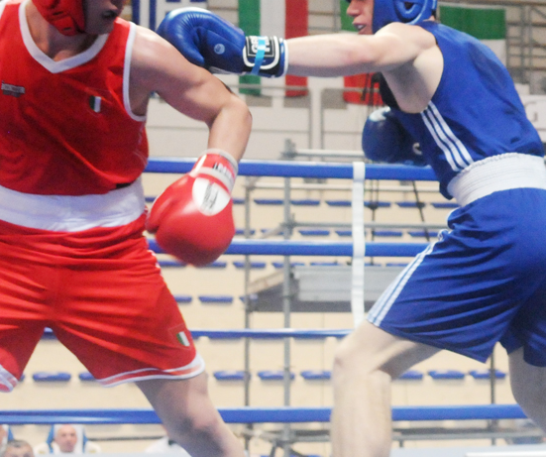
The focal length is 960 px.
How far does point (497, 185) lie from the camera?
207 cm

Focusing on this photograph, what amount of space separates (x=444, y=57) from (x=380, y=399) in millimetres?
746

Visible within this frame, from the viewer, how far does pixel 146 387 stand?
1963 millimetres

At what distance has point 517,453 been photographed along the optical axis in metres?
3.13

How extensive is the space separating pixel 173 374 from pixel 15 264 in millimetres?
387

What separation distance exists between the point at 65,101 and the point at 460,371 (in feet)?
23.9

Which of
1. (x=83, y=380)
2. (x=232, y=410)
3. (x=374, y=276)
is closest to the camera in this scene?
(x=232, y=410)

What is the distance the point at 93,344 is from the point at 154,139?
25.9ft

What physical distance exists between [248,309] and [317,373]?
2066mm

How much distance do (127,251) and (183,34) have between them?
0.49 m

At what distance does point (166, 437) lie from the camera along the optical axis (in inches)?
247

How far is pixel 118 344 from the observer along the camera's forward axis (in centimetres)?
192

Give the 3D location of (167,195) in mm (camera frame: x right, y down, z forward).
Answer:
(-191, -59, 1748)

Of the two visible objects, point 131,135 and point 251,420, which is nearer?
point 131,135

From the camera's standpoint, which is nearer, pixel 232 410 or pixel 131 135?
pixel 131 135

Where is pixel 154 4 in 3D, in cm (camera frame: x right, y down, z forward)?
(-118, -223, 956)

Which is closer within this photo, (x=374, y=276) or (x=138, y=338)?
(x=138, y=338)

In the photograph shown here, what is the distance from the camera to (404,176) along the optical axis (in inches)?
121

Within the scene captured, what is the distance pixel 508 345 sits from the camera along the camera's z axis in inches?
86.8

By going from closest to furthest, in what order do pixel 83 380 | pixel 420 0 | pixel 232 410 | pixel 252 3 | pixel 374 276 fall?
pixel 420 0, pixel 232 410, pixel 374 276, pixel 83 380, pixel 252 3

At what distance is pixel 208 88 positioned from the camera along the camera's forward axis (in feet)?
6.40

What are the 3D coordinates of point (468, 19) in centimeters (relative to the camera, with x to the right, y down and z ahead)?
(207, -222, 1025)

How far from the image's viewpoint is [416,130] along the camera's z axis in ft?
7.11
